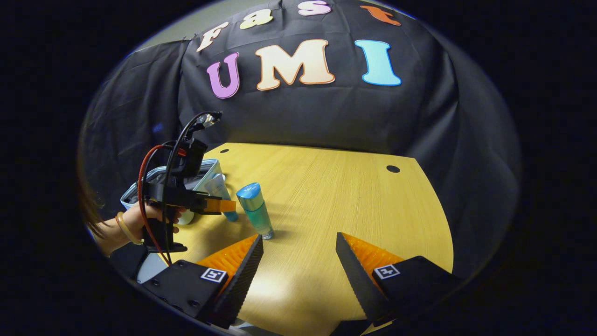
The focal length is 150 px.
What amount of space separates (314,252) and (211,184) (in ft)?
0.85

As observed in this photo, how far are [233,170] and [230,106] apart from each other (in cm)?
46.3

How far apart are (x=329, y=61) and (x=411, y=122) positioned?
466mm

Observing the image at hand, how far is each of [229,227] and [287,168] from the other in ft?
1.05

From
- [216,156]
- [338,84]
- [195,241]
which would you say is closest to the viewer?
[195,241]

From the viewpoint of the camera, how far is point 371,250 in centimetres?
10.2

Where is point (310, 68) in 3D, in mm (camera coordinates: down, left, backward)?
(-518, -54, -499)

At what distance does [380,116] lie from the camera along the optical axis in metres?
0.52

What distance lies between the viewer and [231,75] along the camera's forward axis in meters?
0.58

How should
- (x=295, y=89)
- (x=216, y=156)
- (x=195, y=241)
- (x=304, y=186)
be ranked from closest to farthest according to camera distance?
(x=195, y=241), (x=304, y=186), (x=295, y=89), (x=216, y=156)

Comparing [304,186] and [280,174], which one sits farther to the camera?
[280,174]

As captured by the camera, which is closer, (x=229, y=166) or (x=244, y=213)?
(x=244, y=213)

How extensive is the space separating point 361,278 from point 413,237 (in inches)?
11.00

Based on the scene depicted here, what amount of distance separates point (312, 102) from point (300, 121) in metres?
0.12

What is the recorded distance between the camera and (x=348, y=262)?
101mm

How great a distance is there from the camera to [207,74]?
24.54 inches

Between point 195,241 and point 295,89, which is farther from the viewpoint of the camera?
point 295,89

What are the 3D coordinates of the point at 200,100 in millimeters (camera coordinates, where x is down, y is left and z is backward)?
(-566, 667, -751)

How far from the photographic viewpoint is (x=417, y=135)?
1.634 feet

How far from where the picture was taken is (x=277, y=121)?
0.70 meters

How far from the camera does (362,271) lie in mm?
75

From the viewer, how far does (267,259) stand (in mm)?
241

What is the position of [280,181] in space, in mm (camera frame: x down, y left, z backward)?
(31, 57, -481)
